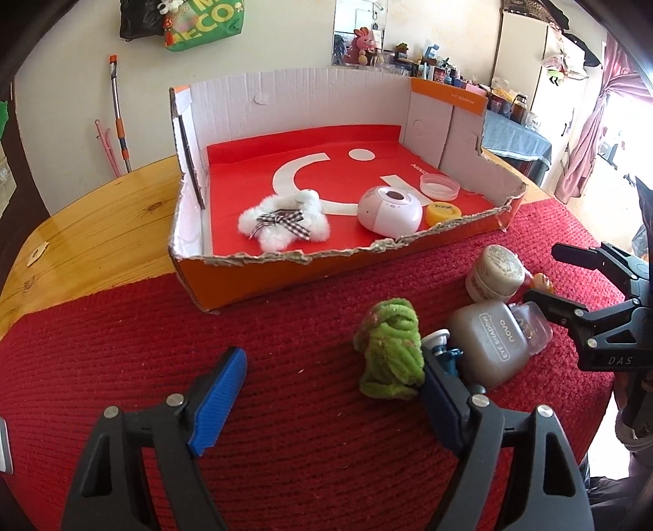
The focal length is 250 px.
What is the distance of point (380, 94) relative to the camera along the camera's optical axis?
0.248 m

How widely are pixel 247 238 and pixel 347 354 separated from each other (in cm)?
10.1

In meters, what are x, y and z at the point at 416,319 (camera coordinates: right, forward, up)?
(0.038, 0.102, -0.015)

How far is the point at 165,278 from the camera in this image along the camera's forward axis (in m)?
0.147

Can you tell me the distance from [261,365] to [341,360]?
0.040m

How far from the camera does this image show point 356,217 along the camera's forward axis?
18.5cm

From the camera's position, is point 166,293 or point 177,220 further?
point 166,293

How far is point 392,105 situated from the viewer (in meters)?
0.262

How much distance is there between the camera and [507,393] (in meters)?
0.105

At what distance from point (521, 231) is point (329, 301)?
226 millimetres

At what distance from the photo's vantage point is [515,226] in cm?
20.8

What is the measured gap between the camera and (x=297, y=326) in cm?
13.1

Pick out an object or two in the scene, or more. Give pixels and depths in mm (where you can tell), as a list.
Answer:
- clear plastic box (531, 327)
- yellow cap (443, 215)
- clear lid (440, 186)
- red knitted mat (123, 351): 110 mm
- white plush bear (282, 221): 150 mm
- white jar (496, 276): 123 mm

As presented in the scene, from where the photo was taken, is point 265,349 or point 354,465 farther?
point 265,349

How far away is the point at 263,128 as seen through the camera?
23.8 cm

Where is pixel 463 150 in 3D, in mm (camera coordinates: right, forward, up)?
(152, 220, 149)

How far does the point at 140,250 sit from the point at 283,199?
132 mm

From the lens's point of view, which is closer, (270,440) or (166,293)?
(270,440)
